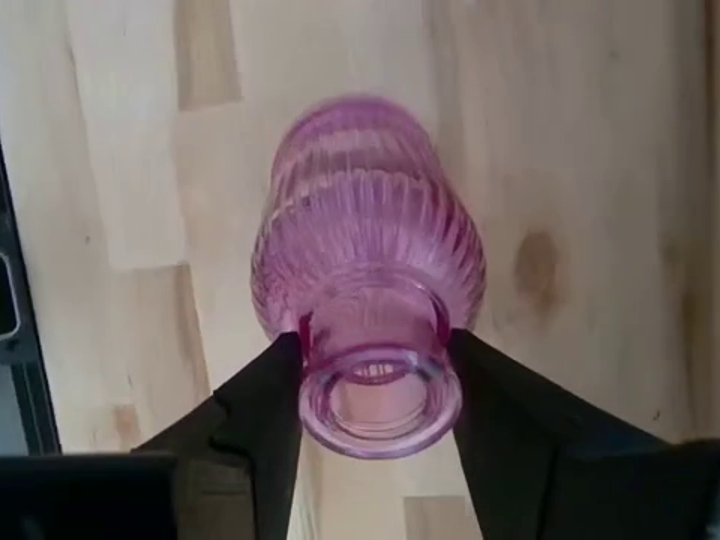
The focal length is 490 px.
To line the hand up with the pink vase seen at 369,257, how far left or right, and how far up or down? Roughly is fine.
left by 1 millimetre, up by 18 millimetres
How far in front of the tool tip does the pink vase seen at 369,257 sit along the approach axis, ignoring sideways offset? Roughly is fine.
14 millimetres
